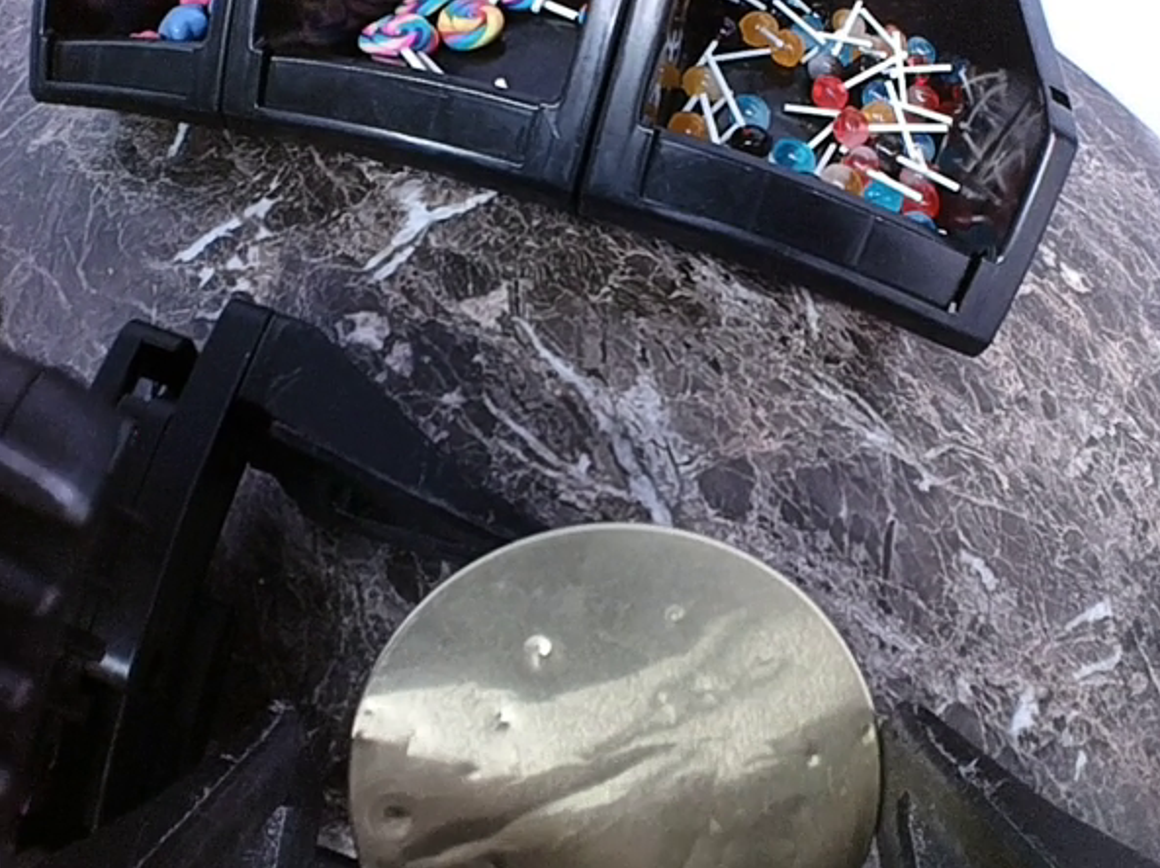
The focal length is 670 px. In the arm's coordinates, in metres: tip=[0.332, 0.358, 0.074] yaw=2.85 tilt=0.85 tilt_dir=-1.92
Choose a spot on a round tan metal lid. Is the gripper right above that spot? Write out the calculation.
Round tan metal lid: pixel (621, 702)
Where the gripper would land: (594, 751)
Offset right in the image ≈ 0.003 m
Offset up in the image ≈ 0.008 m
Image right, in the arm's axes = (cos(yaw), sin(yaw)) = (cos(2.85), sin(2.85)) = (-0.958, 0.287)
Image up, in the arm's axes = (-sin(yaw), cos(yaw)) = (-0.287, -0.958)
Move = offset right × image right + offset up × image up = 0.003 × (-0.958, 0.287) + 0.008 × (-0.287, -0.958) = (-0.005, -0.007) m
Goal = tip + move = (0.332, 0.358) + (-0.005, -0.007) = (0.327, 0.351) m
Length of the move = √((-0.005)² + (-0.007)²) = 0.009 m
Lined up (within 0.02 m)? 0.009 < 0.02, so yes
